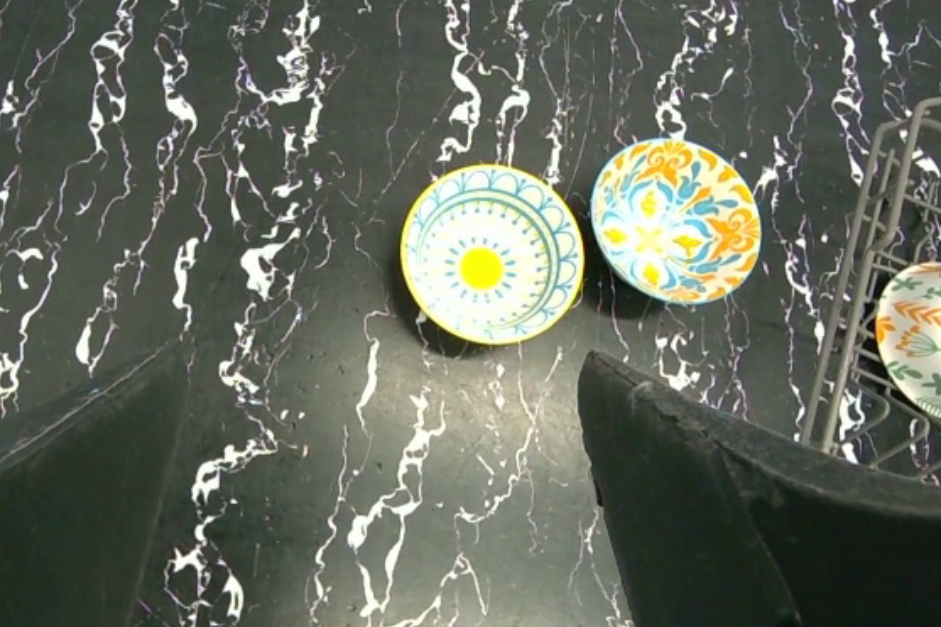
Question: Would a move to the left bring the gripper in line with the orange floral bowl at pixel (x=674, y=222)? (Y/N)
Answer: N

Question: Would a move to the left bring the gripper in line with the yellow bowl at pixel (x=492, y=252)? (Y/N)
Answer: N

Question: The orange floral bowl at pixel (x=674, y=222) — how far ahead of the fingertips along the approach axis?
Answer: That'd be 0.274 meters.

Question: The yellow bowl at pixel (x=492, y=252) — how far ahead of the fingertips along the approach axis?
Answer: 0.243 meters or so.

